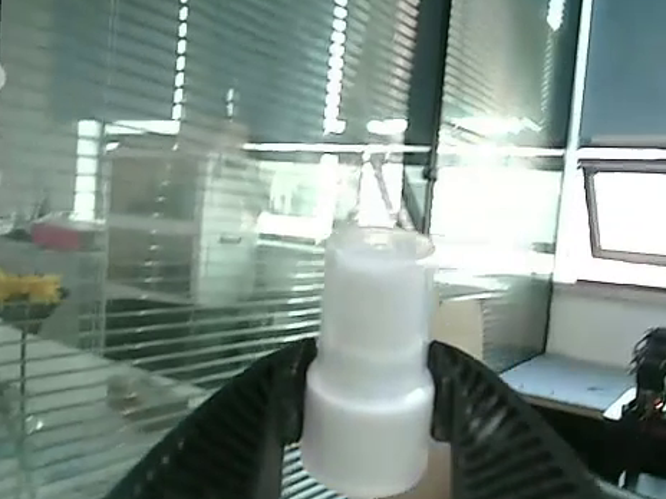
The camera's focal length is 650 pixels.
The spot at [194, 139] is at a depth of 79.2cm.
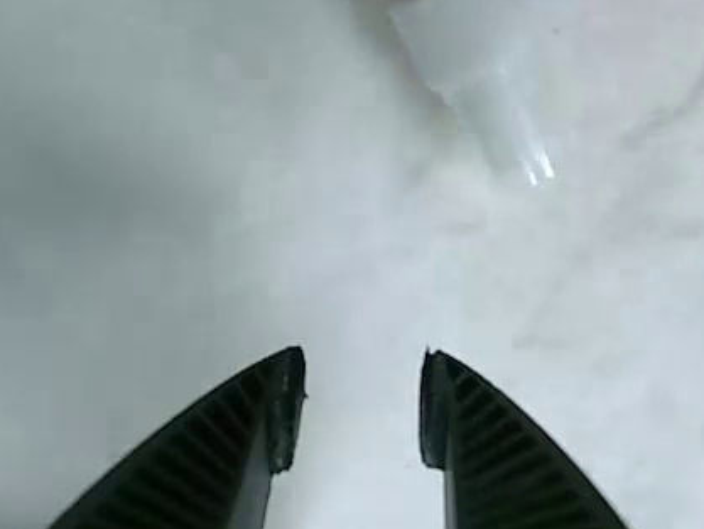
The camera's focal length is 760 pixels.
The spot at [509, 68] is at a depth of 16.5cm.
